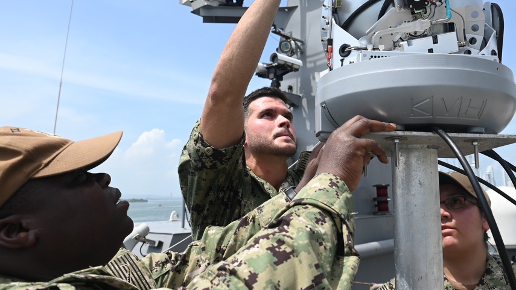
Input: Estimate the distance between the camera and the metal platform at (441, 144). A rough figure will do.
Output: Looking through the camera, the metal platform at (441, 144) is about 1.4 metres away.
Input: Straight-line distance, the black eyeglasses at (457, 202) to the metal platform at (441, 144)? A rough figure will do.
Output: The segment joining the black eyeglasses at (457, 202) and the metal platform at (441, 144) has a length of 0.6 metres.
